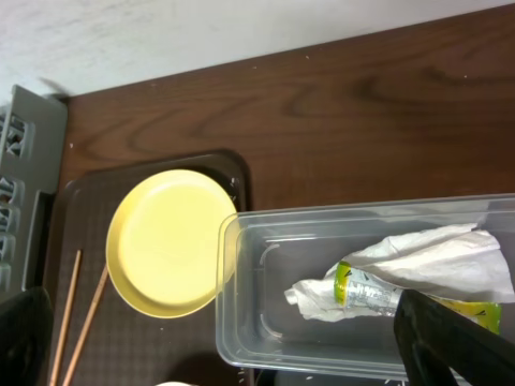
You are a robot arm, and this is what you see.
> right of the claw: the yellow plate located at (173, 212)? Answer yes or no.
no
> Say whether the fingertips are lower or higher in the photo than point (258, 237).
lower
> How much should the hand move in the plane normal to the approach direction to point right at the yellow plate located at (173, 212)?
6.3 centimetres left and 14.7 centimetres down
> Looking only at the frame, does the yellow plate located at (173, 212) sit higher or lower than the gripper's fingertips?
higher
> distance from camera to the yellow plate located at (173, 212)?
46.4 centimetres
